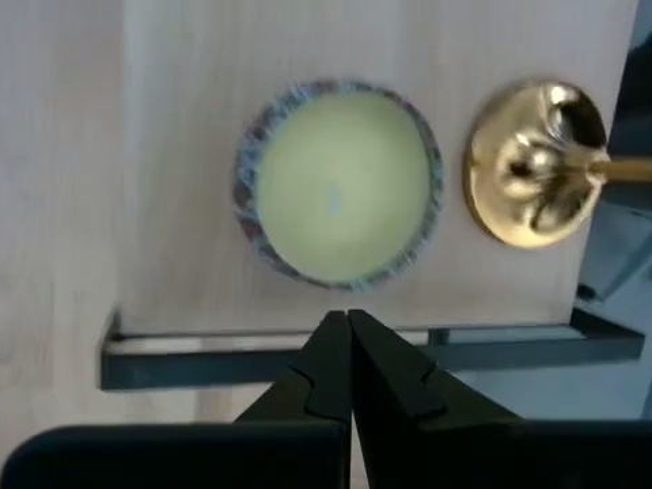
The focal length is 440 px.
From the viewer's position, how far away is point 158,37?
13.0 cm

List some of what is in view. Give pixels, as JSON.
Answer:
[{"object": "small candle bowl", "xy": [336, 184]}]

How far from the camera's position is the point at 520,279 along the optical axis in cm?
19.6

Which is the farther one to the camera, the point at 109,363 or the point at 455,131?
the point at 455,131

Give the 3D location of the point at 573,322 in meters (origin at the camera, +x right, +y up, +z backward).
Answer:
(0.115, -0.036, -0.209)

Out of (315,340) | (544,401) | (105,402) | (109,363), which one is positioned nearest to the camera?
(315,340)

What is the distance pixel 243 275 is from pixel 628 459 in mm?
129

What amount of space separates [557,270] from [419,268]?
7.1cm

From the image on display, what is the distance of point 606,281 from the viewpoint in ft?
5.001

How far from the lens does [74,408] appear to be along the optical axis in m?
0.284

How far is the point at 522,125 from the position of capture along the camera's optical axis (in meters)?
0.171

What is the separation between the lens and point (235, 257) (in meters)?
0.151

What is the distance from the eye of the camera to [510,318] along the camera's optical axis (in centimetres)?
19.9

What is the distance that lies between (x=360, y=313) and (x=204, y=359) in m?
0.048

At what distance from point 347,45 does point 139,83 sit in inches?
2.73

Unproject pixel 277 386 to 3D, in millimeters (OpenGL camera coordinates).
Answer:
(-8, -22, -67)

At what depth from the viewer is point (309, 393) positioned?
6.6 centimetres

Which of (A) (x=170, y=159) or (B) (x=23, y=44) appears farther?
(B) (x=23, y=44)
